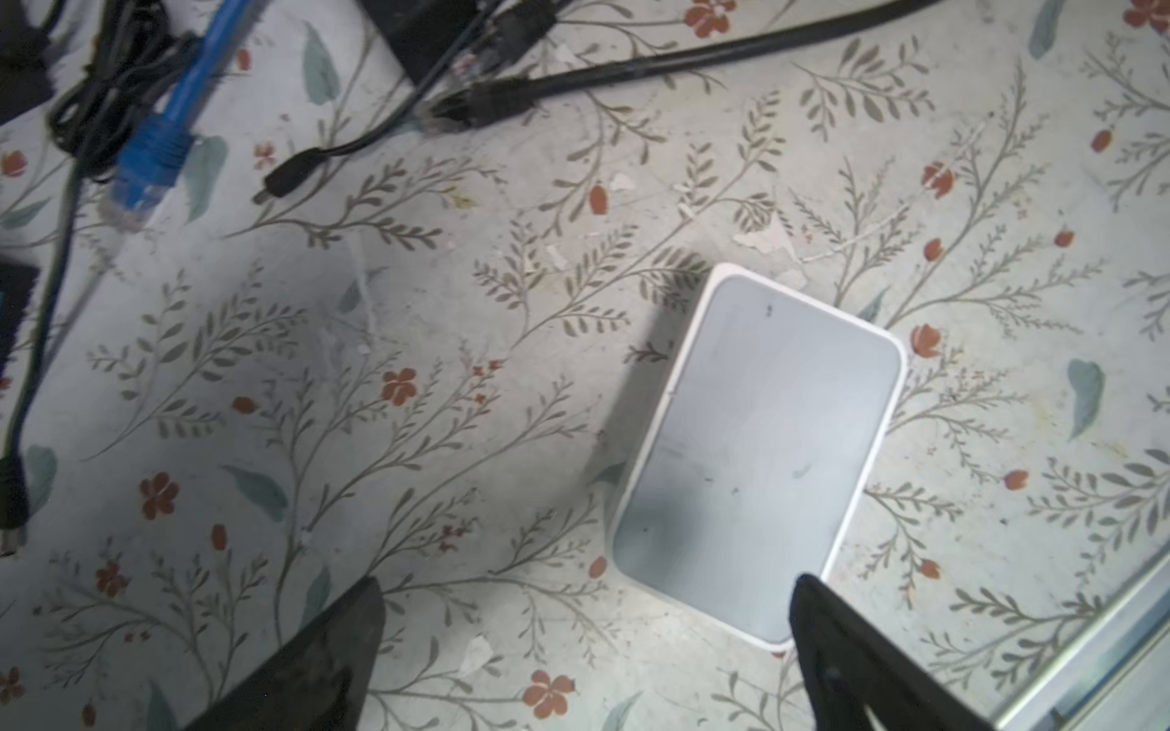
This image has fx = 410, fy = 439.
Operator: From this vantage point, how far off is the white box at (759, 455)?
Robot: 13.6 cm.
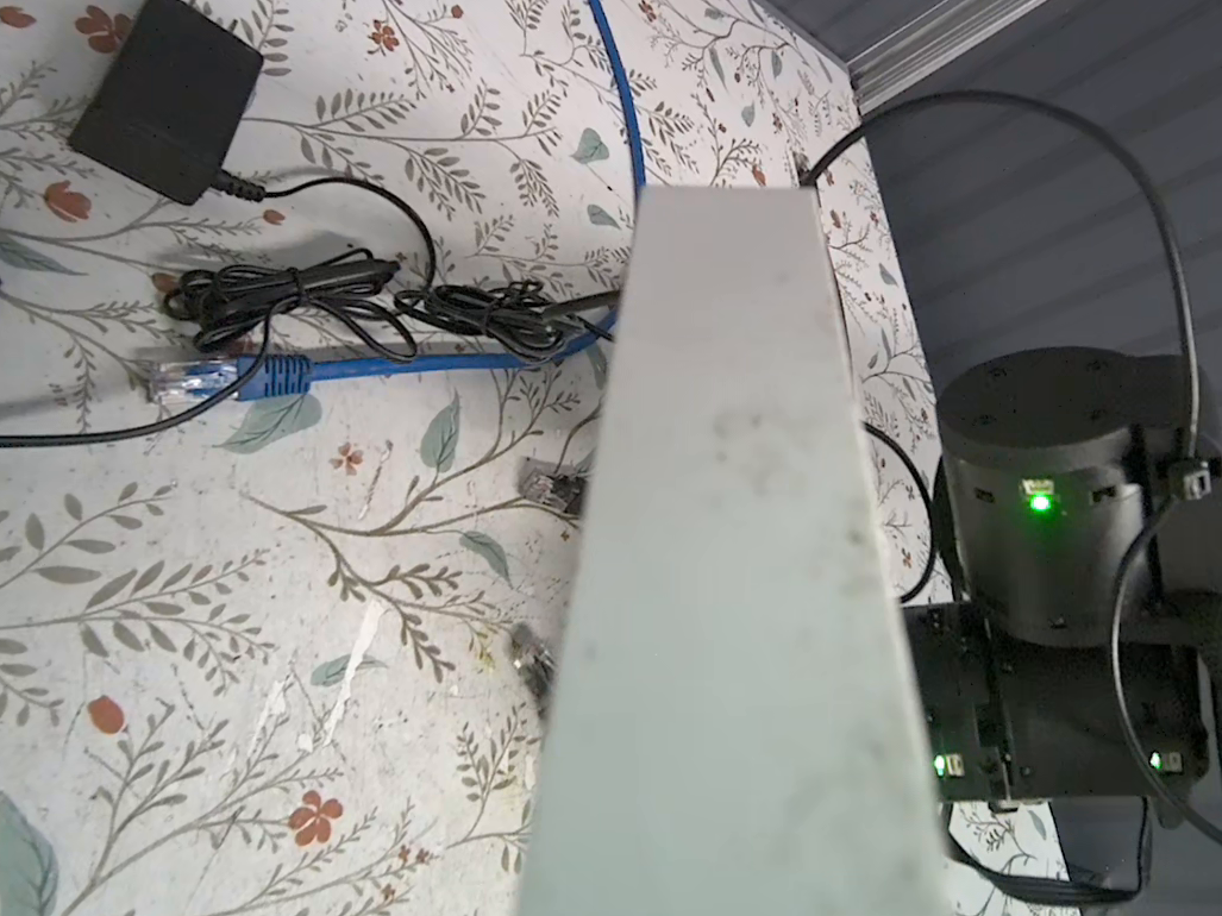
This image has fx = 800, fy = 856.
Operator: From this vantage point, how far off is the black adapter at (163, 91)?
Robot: 23.7 cm.
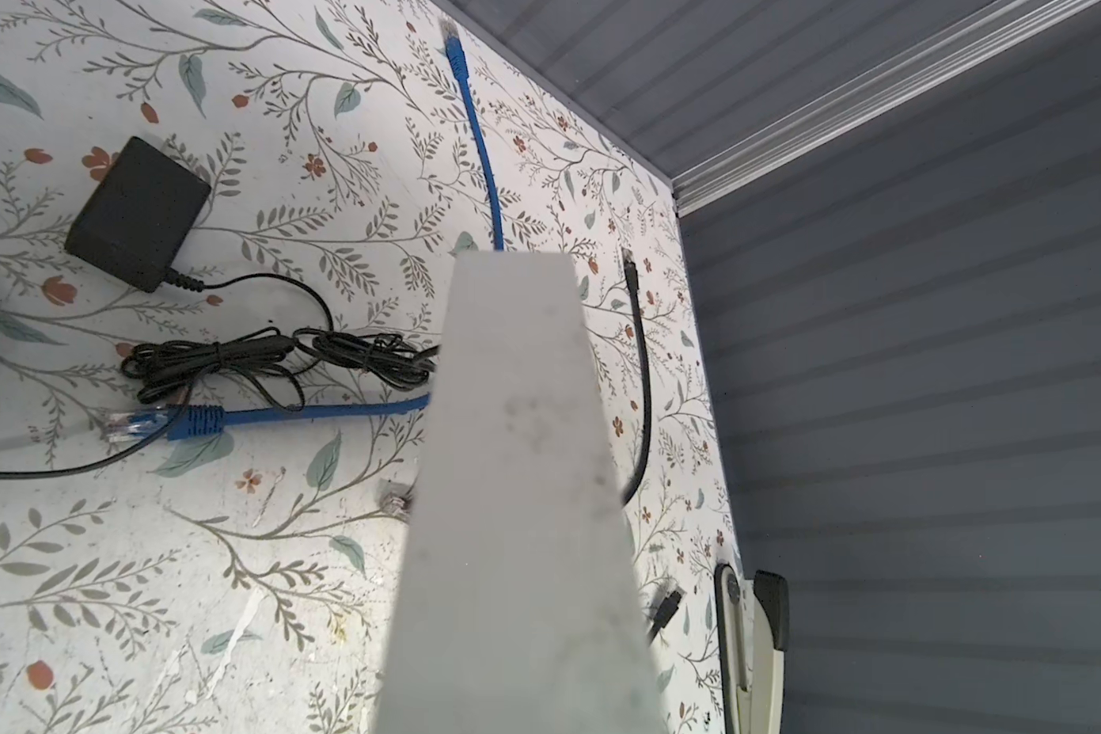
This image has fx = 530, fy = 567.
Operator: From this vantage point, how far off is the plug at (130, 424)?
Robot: 21.4 cm.
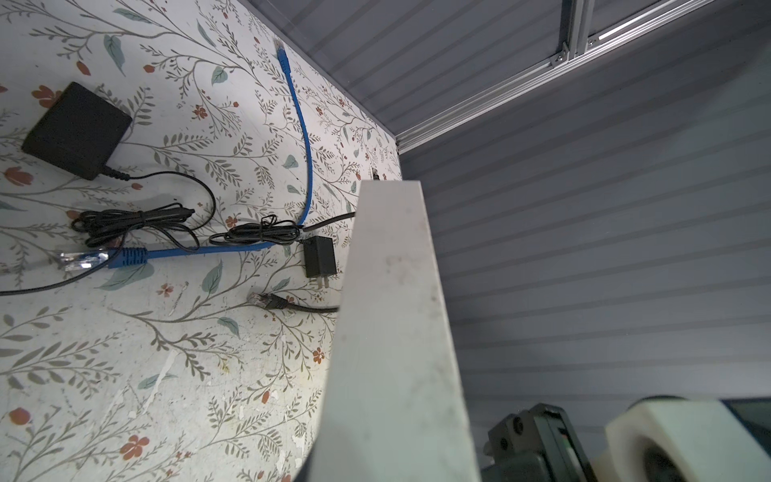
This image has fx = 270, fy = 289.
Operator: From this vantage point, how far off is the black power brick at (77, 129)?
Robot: 18.1 cm.
